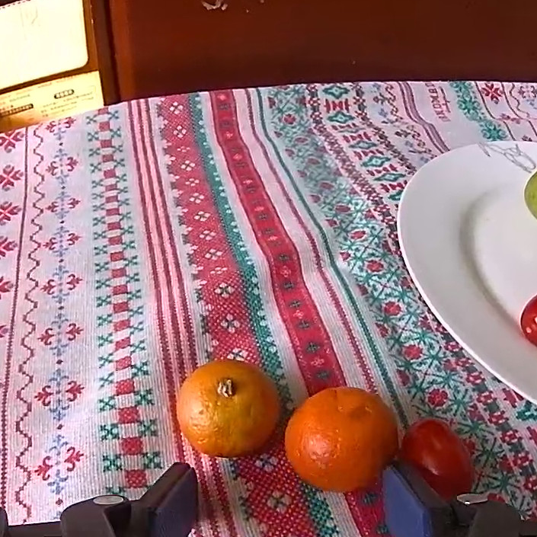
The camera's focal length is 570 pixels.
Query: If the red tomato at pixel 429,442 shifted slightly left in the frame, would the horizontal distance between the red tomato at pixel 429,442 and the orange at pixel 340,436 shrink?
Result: yes
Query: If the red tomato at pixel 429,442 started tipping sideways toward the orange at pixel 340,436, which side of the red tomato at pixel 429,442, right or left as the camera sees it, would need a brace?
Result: left
